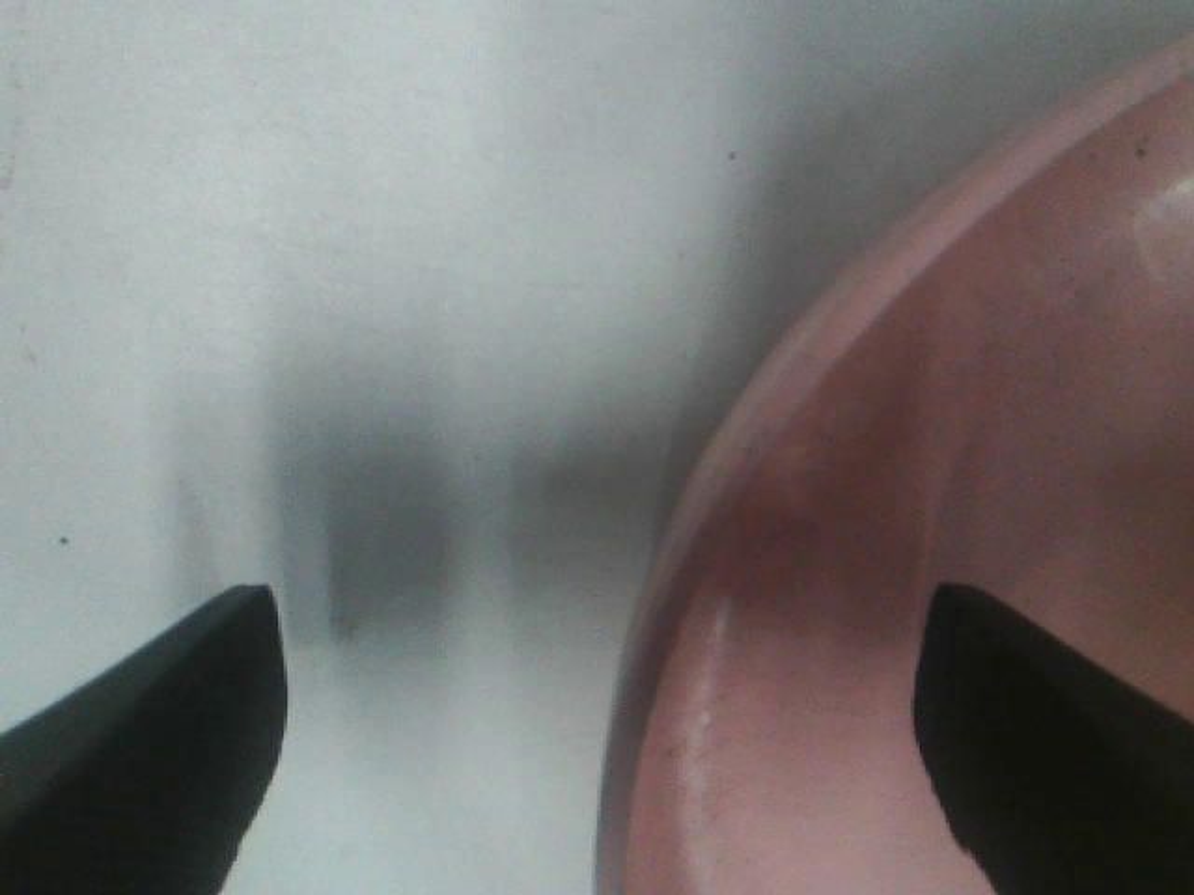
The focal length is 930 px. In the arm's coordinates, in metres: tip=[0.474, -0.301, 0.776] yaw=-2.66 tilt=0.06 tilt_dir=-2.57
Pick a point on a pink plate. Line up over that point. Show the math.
Pink plate: at (747, 487)
Where the gripper would land: (590, 593)
Gap right in the image ~ 0.020 m
Gap up in the image ~ 0.019 m
Image right, in the arm's axes = (cos(yaw), sin(yaw)) = (cos(-2.66), sin(-2.66)) = (-0.886, -0.463)
Image up, in the arm's axes = (-sin(yaw), cos(yaw)) = (0.463, -0.886)
Move = gap right * image right + gap up * image up = 0.020 * (-0.886, -0.463) + 0.019 * (0.463, -0.886) = (-0.009, -0.026) m
Goal = tip + move = (0.474, -0.301) + (-0.009, -0.026) = (0.465, -0.327) m
Distance to move = sqrt((-0.009)**2 + (-0.026)**2) = 0.028 m
Lined up before the move (within 0.02 m)? 0.028 >= 0.02, so no
